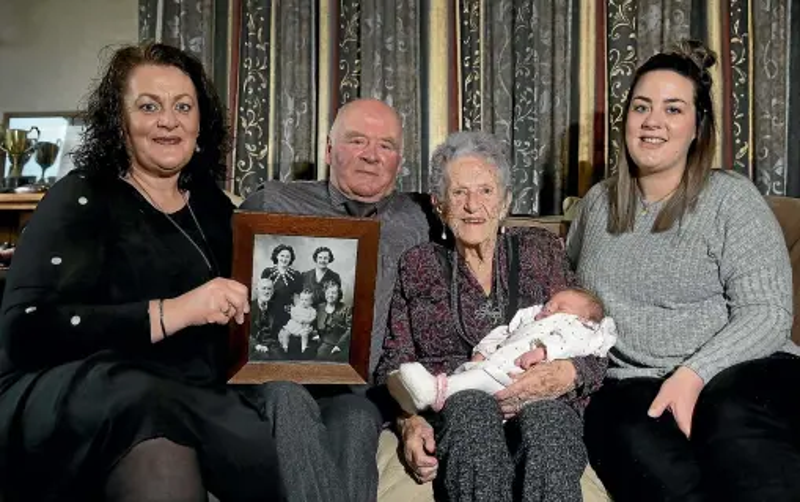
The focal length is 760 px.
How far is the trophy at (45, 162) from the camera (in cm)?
290.0
